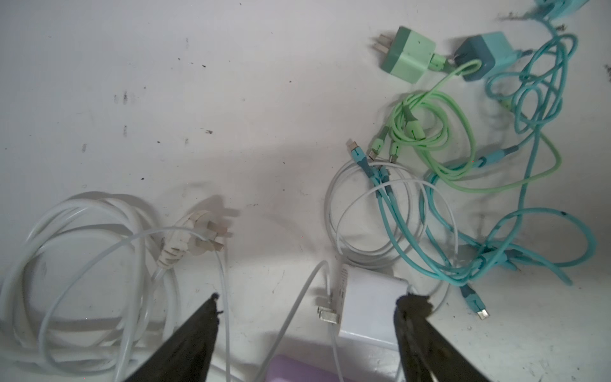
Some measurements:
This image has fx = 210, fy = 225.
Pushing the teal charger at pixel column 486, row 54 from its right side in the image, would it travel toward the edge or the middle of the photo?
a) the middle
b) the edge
a)
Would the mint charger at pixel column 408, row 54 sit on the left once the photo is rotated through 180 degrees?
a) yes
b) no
a)
